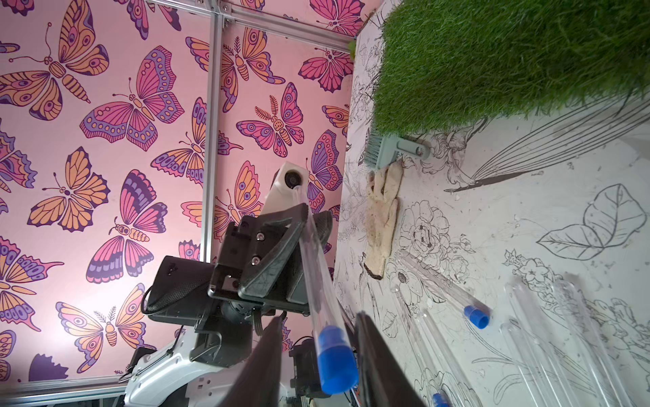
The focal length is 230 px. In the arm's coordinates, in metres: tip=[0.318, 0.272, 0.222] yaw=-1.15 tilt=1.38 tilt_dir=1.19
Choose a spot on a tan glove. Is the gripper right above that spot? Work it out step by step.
Tan glove: at (383, 215)
Going straight down, the gripper lands at: (640, 315)
Error right in the image ~ -0.271 m
Error up in the image ~ 0.128 m
Image right, in the arm's axes = (cos(yaw), sin(yaw)) = (cos(-1.15), sin(-1.15)) = (0.408, -0.913)
Image up, in the arm's axes = (-sin(yaw), cos(yaw)) = (0.913, 0.408)
Move = error right * image right + error up * image up = -0.271 * (0.408, -0.913) + 0.128 * (0.913, 0.408) = (0.006, 0.300) m
New position = tip + move = (0.318, 0.272) + (0.006, 0.300) = (0.324, 0.572) m
Length of the move = sqrt(0.006**2 + 0.300**2) = 0.300 m
Lined up (within 0.02 m)? 0.300 >= 0.02, so no
